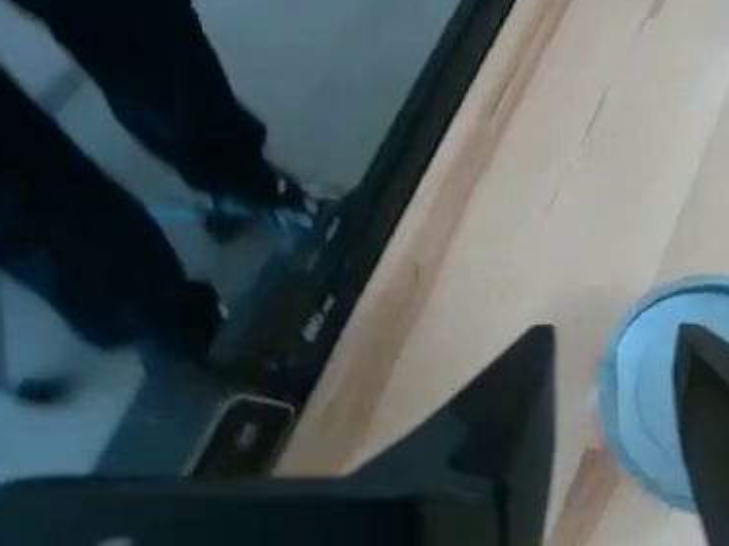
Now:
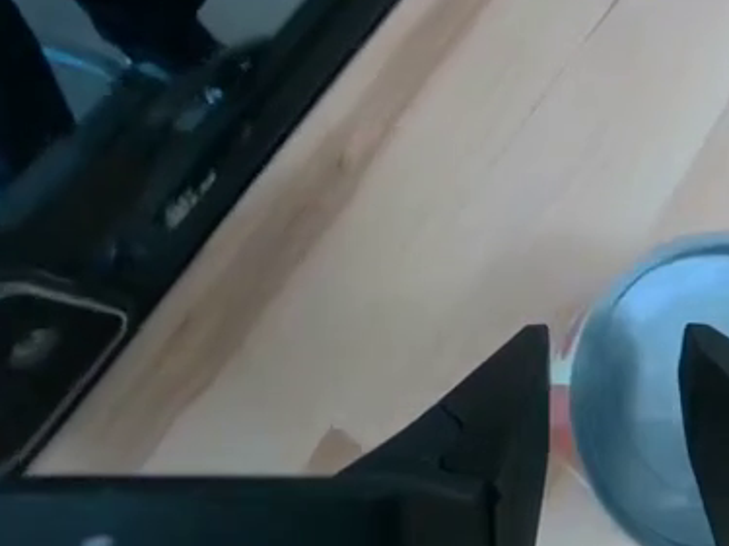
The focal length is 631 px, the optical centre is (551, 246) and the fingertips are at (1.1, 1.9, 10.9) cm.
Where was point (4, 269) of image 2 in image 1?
[229, 385]
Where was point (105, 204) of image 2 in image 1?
[273, 332]
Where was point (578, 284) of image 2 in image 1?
[605, 324]
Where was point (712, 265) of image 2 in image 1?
[691, 300]
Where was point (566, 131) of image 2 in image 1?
[578, 210]
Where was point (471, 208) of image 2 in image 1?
[518, 282]
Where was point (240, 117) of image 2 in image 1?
[342, 253]
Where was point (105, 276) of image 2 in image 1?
[276, 382]
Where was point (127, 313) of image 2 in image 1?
[292, 405]
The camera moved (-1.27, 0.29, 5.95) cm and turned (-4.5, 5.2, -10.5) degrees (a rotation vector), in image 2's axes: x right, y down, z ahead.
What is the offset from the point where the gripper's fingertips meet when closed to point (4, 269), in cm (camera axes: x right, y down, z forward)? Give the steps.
In image 1: (229, 385)
Lens distortion: small
Without the rotation = (229, 385) rotated by (4.5, -5.2, 10.5) degrees = (141, 272)
Disparity in x = 141 - 4 = 137 px
Pixels from centre = 141 - 551 = -410 px
Depth = (focal length · move right - pixels from centre · move ahead) / disparity = (631 · (-1.27) - (-410) · 5.95) / 137 = (-801.37 - (-2439.5)) / 137 = 1638.13 / 137 = 12.0 cm
Right of the camera = (x - centre x) · depth / focal length = (4 - 551) · 12.0 / 631 = -10.4 cm
Down from the camera = (y - centre y) · depth / focal length = (269 - 246) · 12.0 / 631 = 0.4 cm
From the fingertips = (right, down, depth) - fingertips = (-10.4, 0.4, 12.0) - (1.1, 1.9, 10.9) = (-11.5, -1.5, 1.1) cm
Between the fingers? no
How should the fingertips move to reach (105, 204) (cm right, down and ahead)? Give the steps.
In image 1: (273, 332)
Lens distortion: small
Without the rotation = (273, 332) rotated by (4.5, -5.2, 10.5) degrees = (196, 226)
Disparity in x = 196 - 105 = 91 px
Pixels from centre = 196 - 551 = -355 px
Depth = (focal length · move right - pixels from centre · move ahead) / disparity = (631 · (-1.27) - (-355) · 5.95) / 91 = (-801.37 - (-2112.25)) / 91 = 1310.88 / 91 = 14.4 cm
Right of the camera = (x - centre x) · depth / focal length = (105 - 551) · 14.4 / 631 = -10.2 cm
Down from the camera = (y - centre y) · depth / focal length = (204 - 246) · 14.4 / 631 = -1.0 cm
From the fingertips = (right, down, depth) - fingertips = (-10.2, -1.0, 14.4) - (1.1, 1.9, 10.9) = (-11.3, -2.9, 3.5) cm
Between the fingers? no
